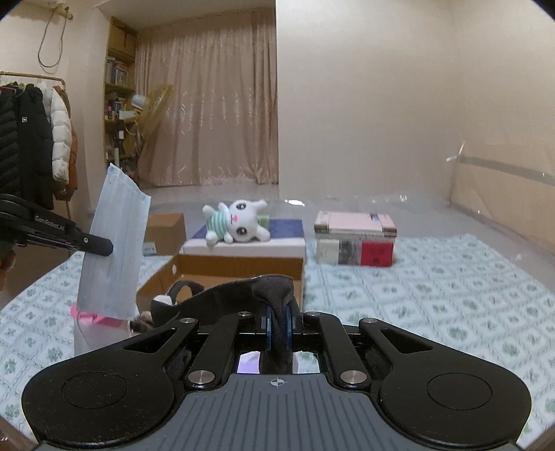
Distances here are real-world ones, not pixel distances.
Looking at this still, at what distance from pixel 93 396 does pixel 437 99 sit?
1.964m

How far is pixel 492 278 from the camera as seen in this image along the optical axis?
572 millimetres

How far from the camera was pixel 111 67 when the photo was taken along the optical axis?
5.340 ft

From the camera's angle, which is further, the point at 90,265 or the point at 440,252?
the point at 440,252

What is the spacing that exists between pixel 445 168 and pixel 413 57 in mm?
798

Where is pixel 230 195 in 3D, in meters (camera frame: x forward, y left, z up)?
(1.767, 0.324, 0.306)

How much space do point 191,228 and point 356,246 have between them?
0.665 m

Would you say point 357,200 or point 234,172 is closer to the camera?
point 357,200

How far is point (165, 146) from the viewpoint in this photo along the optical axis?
7.156 feet

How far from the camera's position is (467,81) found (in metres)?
1.199

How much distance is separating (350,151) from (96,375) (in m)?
1.619

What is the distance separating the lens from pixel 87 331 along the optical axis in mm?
261

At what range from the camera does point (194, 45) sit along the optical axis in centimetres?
184.0

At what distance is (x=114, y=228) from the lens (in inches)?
9.70

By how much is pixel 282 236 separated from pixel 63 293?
682 millimetres

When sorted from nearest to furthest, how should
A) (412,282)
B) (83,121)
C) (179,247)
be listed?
(412,282)
(179,247)
(83,121)

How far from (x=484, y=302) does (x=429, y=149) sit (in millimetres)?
1322

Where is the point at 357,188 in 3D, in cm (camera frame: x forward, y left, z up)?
(155.1, -50.7, 32.2)

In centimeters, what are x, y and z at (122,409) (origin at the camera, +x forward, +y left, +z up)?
(3.9, 3.3, -3.6)

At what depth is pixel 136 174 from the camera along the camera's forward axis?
7.254 feet

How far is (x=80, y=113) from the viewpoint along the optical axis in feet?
4.366

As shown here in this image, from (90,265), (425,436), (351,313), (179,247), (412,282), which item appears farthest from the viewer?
(179,247)

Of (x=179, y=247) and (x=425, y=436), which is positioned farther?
(x=179, y=247)
